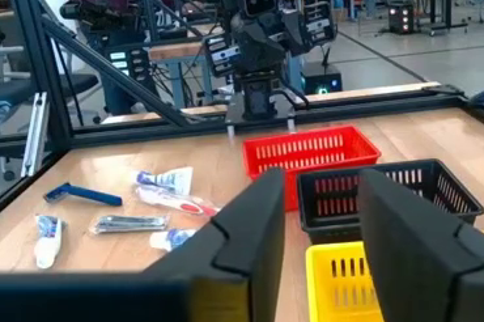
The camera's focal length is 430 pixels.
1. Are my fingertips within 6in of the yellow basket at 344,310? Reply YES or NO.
NO
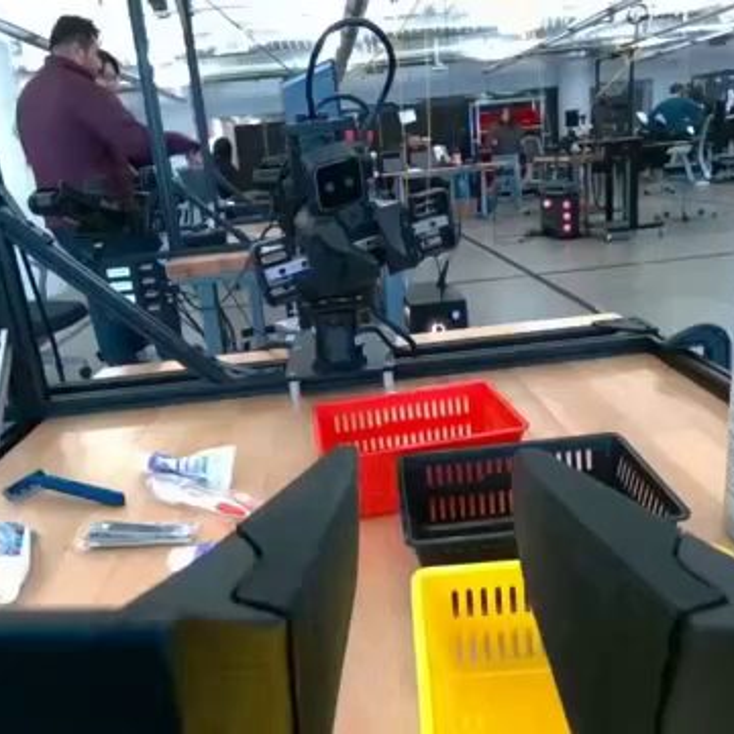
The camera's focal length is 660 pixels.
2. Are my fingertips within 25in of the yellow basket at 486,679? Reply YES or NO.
YES
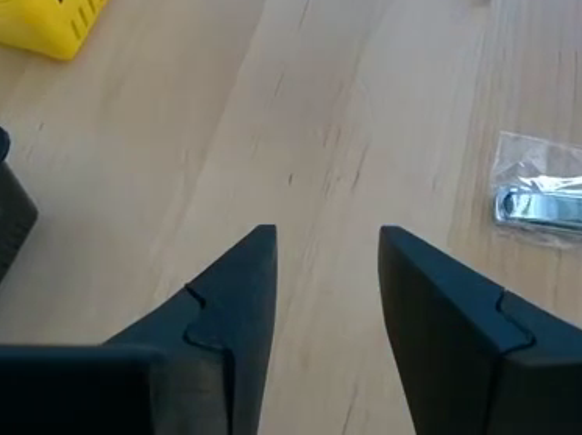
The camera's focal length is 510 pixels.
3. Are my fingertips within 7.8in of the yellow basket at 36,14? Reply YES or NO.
YES
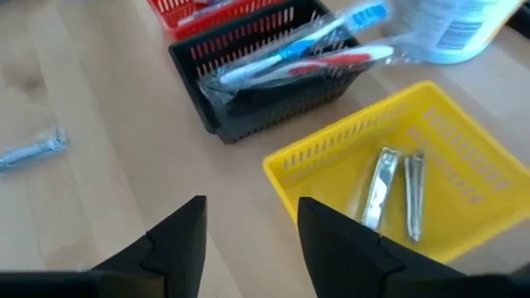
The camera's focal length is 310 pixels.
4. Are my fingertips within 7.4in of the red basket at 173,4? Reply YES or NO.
NO
